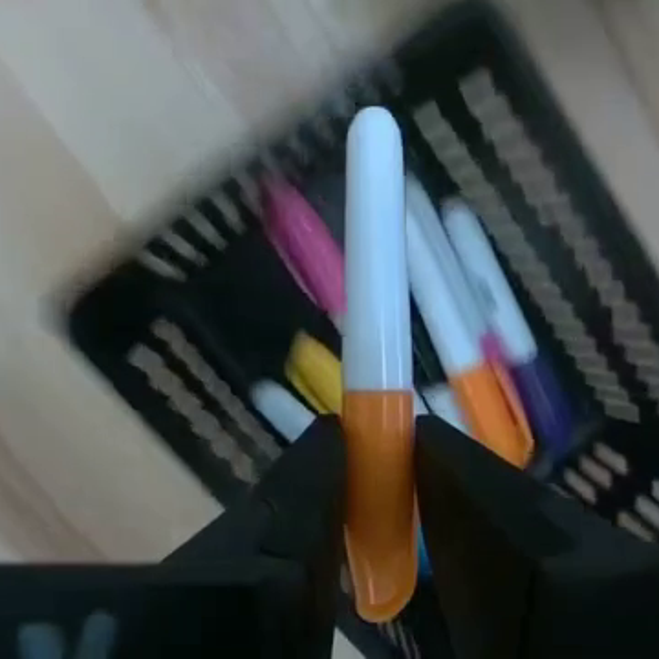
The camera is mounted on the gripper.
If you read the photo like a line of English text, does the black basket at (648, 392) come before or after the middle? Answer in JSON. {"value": "after"}
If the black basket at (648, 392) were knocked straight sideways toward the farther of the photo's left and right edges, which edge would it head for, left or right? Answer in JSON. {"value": "left"}
